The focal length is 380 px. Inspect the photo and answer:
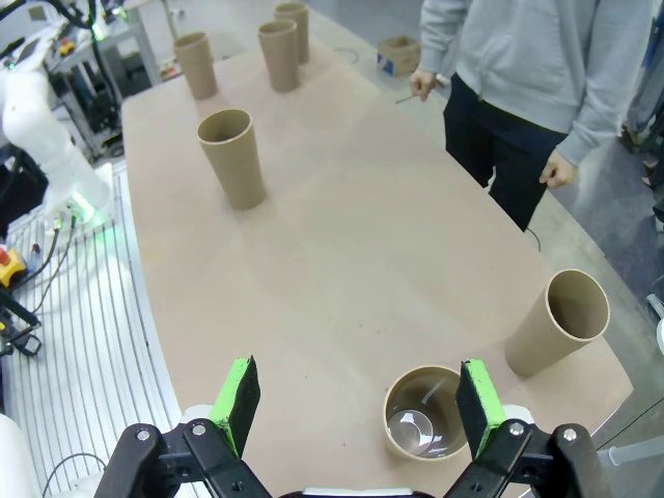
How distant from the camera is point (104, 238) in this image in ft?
2.67

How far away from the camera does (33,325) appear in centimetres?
57.0

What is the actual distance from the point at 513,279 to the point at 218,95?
0.78 meters

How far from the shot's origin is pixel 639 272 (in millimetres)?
1483

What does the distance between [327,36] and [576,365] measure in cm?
320.5

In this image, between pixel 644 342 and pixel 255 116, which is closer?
pixel 255 116

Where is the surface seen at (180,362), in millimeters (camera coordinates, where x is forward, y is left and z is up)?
(497, 217, -148)

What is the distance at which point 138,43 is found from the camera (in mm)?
1820

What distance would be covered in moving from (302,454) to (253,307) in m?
0.22

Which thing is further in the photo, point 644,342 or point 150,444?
point 644,342

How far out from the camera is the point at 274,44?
0.72 meters

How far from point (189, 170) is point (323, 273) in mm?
369

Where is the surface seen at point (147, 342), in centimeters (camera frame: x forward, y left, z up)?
(66.6, 35.9, -16.4)

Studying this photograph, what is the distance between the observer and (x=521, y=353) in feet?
1.38

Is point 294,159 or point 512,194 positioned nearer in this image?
point 294,159

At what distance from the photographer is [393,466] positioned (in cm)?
40.8

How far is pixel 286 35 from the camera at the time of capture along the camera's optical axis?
0.71 metres

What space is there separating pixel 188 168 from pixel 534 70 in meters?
0.72

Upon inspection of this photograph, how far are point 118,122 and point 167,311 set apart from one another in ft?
7.28

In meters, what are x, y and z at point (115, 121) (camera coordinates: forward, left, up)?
(2.137, 1.454, 0.923)

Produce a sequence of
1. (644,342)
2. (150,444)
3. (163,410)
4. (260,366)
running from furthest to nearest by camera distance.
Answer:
1. (644,342)
2. (163,410)
3. (260,366)
4. (150,444)

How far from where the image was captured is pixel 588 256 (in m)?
1.56

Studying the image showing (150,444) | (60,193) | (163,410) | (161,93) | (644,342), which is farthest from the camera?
(644,342)
